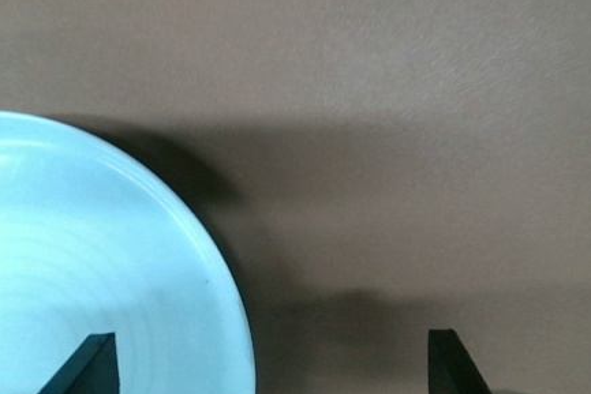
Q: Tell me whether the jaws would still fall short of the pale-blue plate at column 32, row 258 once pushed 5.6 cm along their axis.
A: no
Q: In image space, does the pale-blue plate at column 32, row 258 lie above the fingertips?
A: yes
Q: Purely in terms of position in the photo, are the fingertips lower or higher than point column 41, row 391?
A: higher
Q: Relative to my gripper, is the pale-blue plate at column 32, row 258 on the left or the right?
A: left
